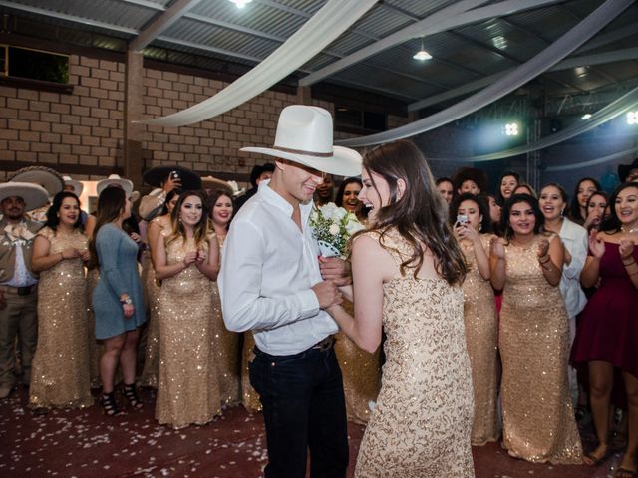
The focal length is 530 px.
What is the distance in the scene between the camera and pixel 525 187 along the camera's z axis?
4.02 m

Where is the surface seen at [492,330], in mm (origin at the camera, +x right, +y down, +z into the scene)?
(1123, 589, 3434)

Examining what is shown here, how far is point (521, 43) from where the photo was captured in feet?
32.8

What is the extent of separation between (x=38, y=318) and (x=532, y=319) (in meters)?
3.59

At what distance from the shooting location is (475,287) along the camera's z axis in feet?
11.1

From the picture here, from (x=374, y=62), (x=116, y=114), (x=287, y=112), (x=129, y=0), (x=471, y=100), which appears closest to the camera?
(x=287, y=112)

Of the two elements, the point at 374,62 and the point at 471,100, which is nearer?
the point at 471,100

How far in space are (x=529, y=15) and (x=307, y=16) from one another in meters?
3.68

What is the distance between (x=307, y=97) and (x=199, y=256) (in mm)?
8119

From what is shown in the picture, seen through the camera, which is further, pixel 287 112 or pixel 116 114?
pixel 116 114

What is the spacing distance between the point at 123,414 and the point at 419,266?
3184 millimetres

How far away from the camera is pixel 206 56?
9.80m

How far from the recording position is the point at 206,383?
377 centimetres

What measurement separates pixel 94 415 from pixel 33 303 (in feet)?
3.90

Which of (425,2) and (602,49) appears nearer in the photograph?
(425,2)

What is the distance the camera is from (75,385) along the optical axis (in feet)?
13.4

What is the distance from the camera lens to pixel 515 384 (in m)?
3.32

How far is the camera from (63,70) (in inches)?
327

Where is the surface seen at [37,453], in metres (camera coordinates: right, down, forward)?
(-1.72, 1.31, 3.25)

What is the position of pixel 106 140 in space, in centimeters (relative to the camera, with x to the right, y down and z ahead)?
(-353, -163, 882)

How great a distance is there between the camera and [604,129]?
51.9 feet

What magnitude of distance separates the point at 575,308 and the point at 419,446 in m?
2.85

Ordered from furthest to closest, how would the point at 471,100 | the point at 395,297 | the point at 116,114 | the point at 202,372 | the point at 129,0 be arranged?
the point at 116,114 > the point at 129,0 > the point at 471,100 > the point at 202,372 > the point at 395,297
